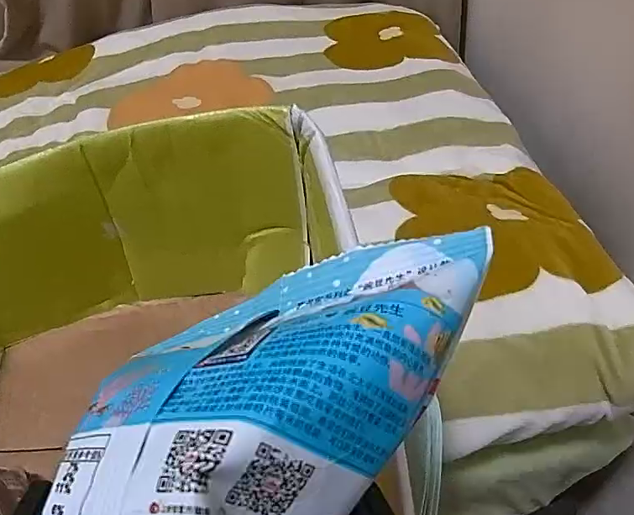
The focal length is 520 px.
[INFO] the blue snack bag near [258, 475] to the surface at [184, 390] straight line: 23 mm
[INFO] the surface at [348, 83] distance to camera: 854 mm
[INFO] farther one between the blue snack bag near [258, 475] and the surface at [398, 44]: the surface at [398, 44]
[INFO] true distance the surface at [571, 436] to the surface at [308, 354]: 501 mm
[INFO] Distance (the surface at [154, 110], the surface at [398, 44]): 473 mm
